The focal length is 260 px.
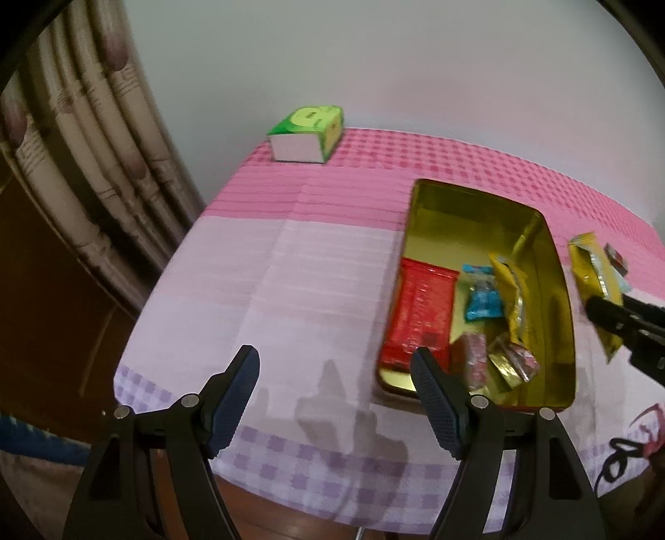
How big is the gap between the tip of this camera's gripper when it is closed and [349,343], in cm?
9.3

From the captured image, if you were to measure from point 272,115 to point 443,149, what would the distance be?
14.69 inches

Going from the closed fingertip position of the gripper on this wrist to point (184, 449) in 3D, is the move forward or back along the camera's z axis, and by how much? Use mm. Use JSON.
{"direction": "back", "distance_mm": 82}

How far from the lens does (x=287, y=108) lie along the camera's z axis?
45.6 cm

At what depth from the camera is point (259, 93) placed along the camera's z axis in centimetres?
43.2

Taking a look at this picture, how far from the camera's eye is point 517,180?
1.125 feet

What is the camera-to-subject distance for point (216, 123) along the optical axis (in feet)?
1.676

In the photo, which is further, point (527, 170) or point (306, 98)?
point (306, 98)

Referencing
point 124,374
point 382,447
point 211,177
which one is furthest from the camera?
point 211,177

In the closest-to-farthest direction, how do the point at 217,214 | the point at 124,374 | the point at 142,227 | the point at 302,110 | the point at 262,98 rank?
the point at 124,374, the point at 217,214, the point at 302,110, the point at 262,98, the point at 142,227

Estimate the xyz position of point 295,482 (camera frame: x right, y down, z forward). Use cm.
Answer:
(-3.0, 15.8, 15.4)

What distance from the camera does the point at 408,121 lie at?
16.74 inches

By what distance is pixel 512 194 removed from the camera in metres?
0.322

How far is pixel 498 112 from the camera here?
1.111 ft

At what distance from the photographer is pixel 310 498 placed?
0.476 ft

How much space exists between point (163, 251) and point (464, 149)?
845 millimetres

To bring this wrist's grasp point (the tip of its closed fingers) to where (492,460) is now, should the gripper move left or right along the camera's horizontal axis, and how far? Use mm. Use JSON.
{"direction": "right", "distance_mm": 41}

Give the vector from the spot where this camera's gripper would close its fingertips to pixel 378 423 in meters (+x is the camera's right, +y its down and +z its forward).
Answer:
(0.036, 0.078, 0.048)

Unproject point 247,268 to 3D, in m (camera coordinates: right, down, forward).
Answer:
(-0.097, -0.015, 0.278)

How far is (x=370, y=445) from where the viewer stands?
0.555 feet

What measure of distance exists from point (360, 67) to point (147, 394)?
59.7 centimetres

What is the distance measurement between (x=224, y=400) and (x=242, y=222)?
29.0 centimetres

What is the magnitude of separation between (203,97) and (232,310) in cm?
56.4

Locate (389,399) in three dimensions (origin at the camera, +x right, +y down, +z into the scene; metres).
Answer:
(0.045, 0.096, 0.189)

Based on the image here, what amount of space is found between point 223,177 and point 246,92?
0.291 metres

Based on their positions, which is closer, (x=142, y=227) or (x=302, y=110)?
(x=302, y=110)
